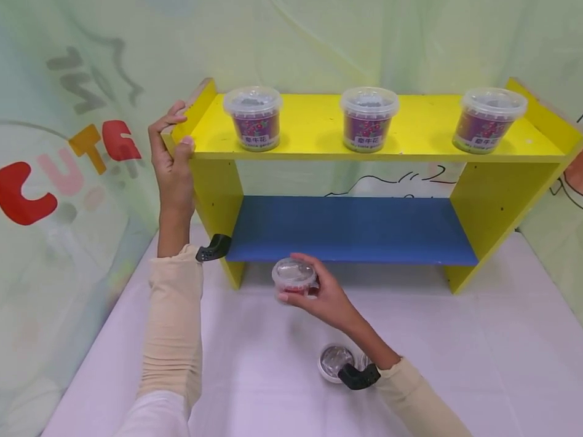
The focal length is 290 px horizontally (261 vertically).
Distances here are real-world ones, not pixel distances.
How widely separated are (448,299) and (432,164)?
1.093 feet

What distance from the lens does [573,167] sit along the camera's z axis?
0.614 m

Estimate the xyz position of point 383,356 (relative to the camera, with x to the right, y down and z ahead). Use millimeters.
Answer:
(126, 209, 393)

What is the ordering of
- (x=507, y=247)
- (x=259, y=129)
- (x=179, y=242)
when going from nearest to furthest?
1. (x=259, y=129)
2. (x=179, y=242)
3. (x=507, y=247)

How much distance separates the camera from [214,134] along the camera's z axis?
417mm

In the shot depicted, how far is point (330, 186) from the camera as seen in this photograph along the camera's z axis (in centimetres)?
71.7

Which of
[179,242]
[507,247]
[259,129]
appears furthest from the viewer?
[507,247]

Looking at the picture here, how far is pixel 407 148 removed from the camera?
366 millimetres

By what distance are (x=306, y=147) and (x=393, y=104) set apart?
0.118m

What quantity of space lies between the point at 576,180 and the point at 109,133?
0.995 meters

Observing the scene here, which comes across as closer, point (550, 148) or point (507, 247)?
point (550, 148)

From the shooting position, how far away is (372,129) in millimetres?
334

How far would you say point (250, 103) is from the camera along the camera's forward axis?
1.165 ft

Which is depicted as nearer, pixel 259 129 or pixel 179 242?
pixel 259 129

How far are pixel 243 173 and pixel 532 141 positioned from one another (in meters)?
0.522

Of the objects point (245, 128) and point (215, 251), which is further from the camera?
point (215, 251)

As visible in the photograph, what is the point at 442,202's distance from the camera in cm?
66.7

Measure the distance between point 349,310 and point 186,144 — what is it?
1.096 ft

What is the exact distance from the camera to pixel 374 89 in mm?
338

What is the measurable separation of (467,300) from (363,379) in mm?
371

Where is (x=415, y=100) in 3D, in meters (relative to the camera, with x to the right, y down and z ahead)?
(0.202, -0.214, 0.467)

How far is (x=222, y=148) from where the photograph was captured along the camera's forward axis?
0.393 meters

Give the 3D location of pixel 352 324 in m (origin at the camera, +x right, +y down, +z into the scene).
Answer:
(0.087, 0.167, 0.411)
